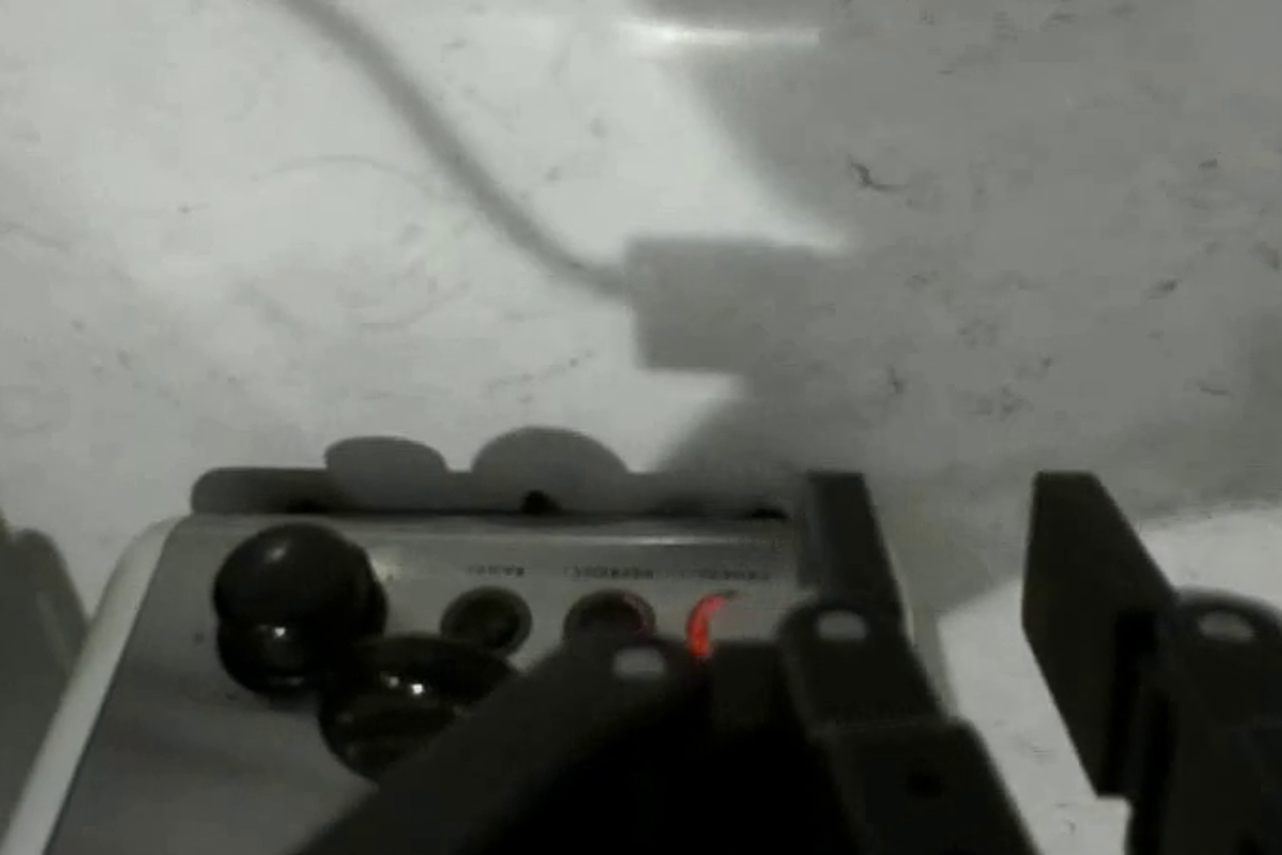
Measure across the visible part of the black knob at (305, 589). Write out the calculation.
True size ~ 3.0 cm
Edge pixels: (221, 660), (356, 547)
Apparent size = sqrt((356 - 221)**2 + (660 - 547)**2) = 176 px
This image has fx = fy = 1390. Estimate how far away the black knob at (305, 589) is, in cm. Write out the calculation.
Depth = focal length * true size / apparent size = 1390 * 3.0 / 176 = 23.7 cm
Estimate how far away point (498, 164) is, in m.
0.237
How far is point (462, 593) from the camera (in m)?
0.253
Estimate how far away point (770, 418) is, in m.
0.279
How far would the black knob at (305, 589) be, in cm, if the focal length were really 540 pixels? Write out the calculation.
Depth = focal length * true size / apparent size = 540 * 3.0 / 176 = 9.2 cm
